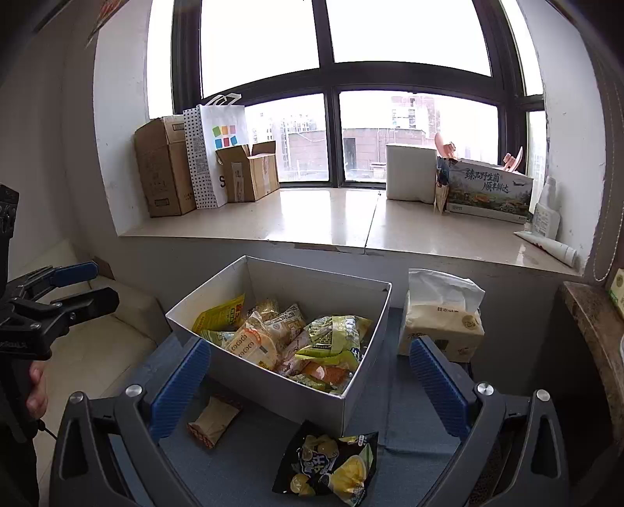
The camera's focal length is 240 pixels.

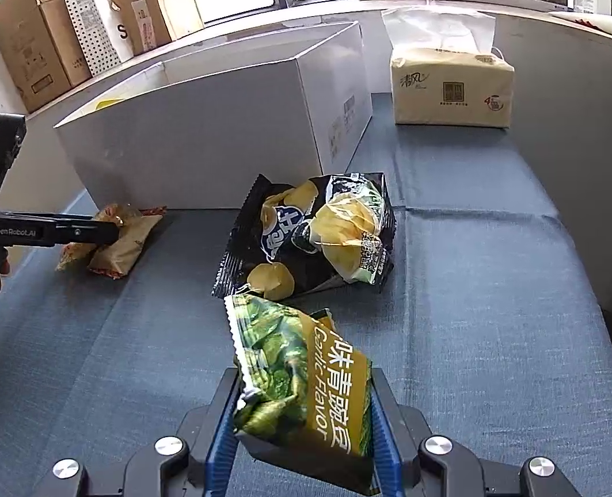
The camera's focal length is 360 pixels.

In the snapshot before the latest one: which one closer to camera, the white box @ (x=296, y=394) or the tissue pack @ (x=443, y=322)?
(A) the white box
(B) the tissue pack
A
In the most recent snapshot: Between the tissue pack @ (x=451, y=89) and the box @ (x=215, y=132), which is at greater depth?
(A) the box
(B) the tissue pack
B
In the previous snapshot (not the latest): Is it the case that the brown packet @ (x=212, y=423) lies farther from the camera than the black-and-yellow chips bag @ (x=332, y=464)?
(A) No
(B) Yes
B
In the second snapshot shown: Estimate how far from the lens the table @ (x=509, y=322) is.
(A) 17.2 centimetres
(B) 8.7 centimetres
A
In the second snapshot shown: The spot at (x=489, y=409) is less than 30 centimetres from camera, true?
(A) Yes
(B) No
A
